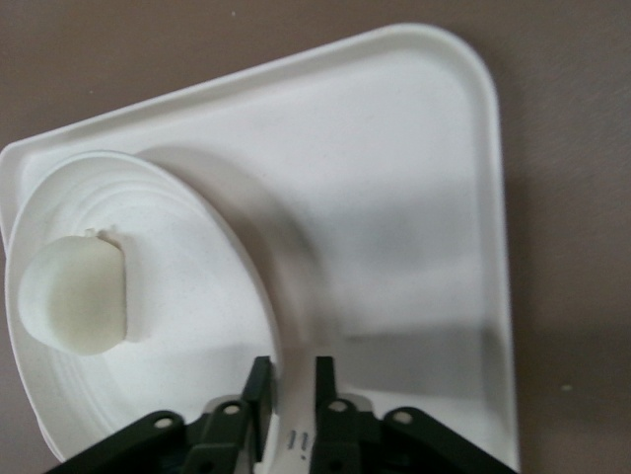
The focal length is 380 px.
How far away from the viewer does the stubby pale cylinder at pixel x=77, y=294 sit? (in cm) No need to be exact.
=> Maybe 19 cm.
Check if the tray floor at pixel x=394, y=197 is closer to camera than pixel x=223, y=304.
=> yes
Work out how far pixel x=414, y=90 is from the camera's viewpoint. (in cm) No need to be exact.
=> Estimated at 14 cm.
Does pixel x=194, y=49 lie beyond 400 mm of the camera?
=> no
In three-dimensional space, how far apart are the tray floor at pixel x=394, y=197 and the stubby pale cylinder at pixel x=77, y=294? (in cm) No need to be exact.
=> Looks like 16 cm.
